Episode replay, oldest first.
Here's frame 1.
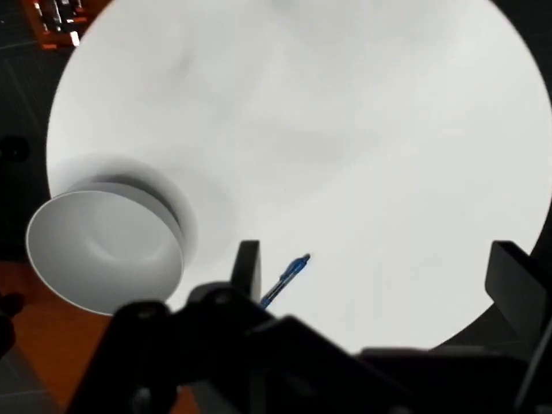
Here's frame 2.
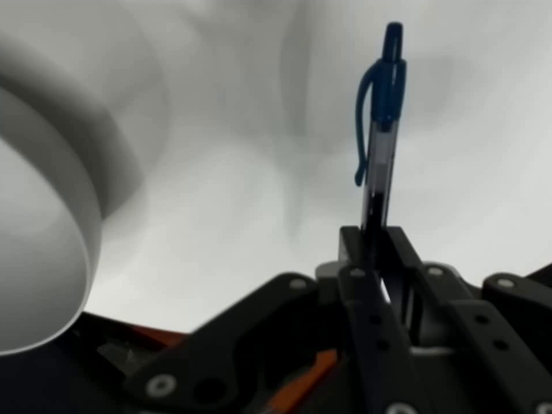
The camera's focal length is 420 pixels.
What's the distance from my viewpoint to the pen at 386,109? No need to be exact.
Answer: 14 cm from the camera.
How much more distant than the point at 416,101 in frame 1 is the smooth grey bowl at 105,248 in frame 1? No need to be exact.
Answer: The smooth grey bowl at 105,248 in frame 1 is 9 cm farther back.
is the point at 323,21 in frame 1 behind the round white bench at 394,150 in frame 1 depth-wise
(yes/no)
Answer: no
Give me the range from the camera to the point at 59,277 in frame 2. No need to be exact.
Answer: Maybe 26 cm.
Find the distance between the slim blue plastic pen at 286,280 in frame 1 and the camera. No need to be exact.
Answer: Close to 56 cm.
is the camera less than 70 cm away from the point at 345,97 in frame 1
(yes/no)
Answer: yes
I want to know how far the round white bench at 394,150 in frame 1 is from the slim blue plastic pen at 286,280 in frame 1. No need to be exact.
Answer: Roughly 22 cm.
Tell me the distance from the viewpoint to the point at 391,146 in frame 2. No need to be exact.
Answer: That's 14 cm.
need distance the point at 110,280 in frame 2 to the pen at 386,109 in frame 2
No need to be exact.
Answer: About 25 cm, straight-line.
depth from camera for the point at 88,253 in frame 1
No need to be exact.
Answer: Looks like 54 cm.
